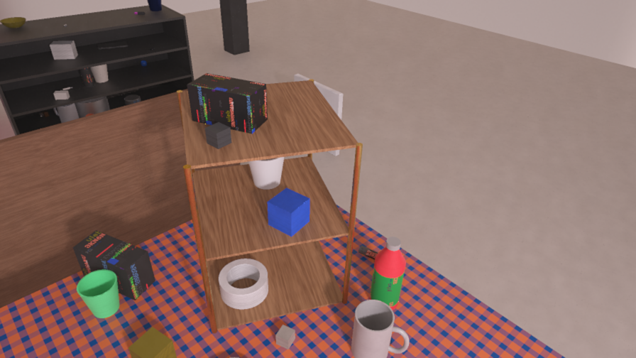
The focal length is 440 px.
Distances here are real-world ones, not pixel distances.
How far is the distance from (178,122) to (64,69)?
99.2 cm

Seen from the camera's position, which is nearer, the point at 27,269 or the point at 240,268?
the point at 240,268

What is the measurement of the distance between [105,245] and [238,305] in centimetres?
34.0

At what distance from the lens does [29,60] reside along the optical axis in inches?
83.96

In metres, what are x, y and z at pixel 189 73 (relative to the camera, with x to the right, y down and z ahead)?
(-0.727, -0.598, 2.478)

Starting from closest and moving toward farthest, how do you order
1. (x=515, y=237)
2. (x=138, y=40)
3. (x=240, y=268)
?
(x=240, y=268) → (x=515, y=237) → (x=138, y=40)

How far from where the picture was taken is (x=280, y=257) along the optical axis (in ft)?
3.684

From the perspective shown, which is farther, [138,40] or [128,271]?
[138,40]

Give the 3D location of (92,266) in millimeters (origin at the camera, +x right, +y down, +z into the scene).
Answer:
(-520, 202, 1007)

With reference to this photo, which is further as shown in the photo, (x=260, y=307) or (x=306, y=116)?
(x=260, y=307)

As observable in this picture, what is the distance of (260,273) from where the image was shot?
1.010 metres

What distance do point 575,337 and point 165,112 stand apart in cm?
170.7

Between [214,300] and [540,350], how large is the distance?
28.32 inches

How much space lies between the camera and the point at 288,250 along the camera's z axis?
1.145 meters

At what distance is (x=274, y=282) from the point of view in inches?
41.46

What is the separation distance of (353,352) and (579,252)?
5.386 feet

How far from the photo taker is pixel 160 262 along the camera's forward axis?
110.4 cm

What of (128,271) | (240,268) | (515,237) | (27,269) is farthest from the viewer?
(515,237)

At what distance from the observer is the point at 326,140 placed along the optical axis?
78.8cm

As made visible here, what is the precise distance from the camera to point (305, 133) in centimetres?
80.6

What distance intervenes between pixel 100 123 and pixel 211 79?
0.643m

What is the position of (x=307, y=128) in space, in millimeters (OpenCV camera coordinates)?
(-19, -94, 822)

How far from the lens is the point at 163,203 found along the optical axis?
1560 mm
